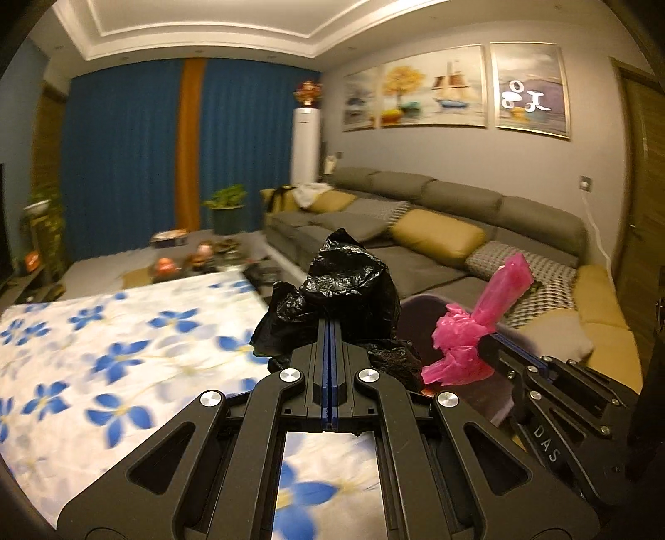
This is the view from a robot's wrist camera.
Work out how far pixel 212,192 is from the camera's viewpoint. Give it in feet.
9 feet.
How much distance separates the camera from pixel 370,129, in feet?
8 feet.
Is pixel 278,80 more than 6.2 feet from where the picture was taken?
Yes.
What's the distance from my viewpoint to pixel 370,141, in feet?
8 feet.
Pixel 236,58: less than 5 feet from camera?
No.
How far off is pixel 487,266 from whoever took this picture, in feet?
4 feet.
